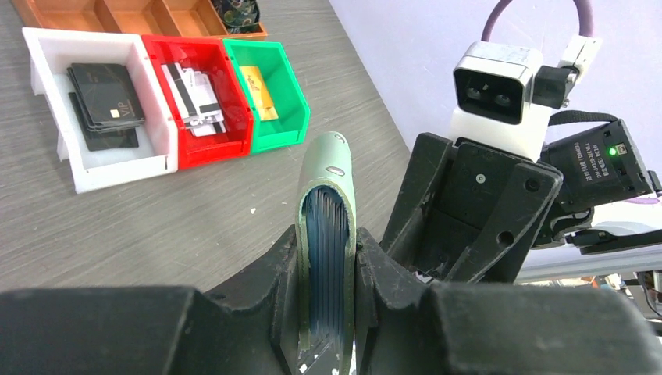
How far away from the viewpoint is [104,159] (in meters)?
0.44

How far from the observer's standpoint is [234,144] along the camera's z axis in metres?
0.53

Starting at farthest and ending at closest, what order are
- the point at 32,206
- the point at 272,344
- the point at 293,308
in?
the point at 32,206 → the point at 293,308 → the point at 272,344

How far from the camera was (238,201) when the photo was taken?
547mm

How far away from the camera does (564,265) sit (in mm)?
811

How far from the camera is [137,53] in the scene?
44.0 centimetres

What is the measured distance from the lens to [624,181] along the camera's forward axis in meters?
0.23

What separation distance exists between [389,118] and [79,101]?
0.68 metres

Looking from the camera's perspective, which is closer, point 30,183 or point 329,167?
point 329,167

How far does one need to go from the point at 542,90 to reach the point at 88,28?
0.57 m

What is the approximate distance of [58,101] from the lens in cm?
36.0

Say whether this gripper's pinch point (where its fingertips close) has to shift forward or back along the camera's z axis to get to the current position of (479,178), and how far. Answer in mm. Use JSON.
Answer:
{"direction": "forward", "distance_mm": 60}

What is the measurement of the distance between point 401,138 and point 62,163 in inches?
28.95

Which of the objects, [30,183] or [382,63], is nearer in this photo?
[30,183]

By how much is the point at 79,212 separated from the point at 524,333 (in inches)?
19.57

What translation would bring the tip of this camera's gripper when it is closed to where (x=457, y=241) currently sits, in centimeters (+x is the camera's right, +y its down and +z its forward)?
(8.7, 1.7, 7.4)

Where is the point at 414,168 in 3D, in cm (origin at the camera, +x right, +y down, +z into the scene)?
(5.4, -1.4, 21.9)

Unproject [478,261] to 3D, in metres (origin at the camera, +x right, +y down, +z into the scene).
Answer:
(0.081, 0.039, 0.183)

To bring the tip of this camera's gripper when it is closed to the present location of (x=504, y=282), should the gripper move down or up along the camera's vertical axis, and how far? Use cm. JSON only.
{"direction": "down", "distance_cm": 4.0}

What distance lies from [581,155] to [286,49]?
0.63 metres

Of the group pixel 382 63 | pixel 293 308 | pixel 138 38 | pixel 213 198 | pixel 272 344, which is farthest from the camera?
pixel 382 63

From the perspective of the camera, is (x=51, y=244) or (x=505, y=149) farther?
(x=51, y=244)

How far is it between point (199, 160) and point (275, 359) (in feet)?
1.50

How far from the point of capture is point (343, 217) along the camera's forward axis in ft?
0.40

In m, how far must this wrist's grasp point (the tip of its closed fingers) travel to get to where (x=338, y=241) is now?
0.03

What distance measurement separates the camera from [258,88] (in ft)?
2.05

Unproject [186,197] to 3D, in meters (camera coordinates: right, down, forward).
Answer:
(-0.212, 0.011, 0.497)
